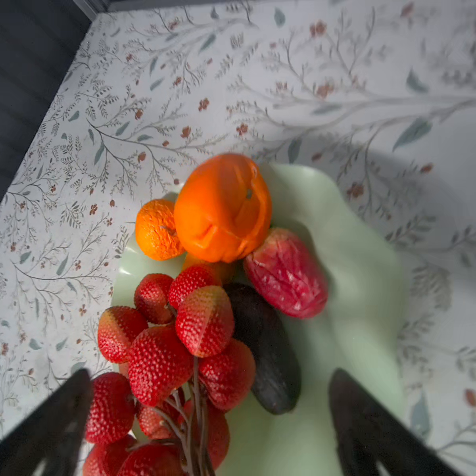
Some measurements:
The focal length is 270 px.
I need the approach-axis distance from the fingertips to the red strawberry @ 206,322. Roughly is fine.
0.05 meters.
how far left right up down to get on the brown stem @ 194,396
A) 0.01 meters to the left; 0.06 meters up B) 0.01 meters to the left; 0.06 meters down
B
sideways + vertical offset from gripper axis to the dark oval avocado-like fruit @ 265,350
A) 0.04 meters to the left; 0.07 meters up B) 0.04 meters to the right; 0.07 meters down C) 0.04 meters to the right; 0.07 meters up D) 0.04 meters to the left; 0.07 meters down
B
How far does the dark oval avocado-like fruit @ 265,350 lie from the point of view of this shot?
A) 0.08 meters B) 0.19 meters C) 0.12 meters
B
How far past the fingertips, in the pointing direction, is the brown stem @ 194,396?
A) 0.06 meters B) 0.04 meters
B
